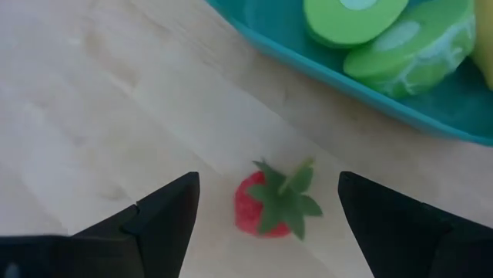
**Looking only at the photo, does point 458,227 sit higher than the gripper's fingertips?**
No

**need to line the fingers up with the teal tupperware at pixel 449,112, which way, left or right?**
Right

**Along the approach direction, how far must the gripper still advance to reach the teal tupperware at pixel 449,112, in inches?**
Around 0.7in

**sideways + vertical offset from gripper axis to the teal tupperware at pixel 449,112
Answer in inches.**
3.3in to the right and 1.1in up

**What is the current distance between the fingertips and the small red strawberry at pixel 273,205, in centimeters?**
Around 1.0cm

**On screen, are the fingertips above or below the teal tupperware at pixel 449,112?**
Below

